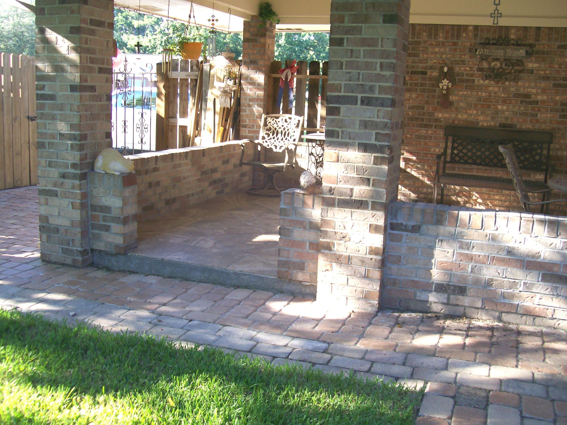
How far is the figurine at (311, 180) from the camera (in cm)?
372.4
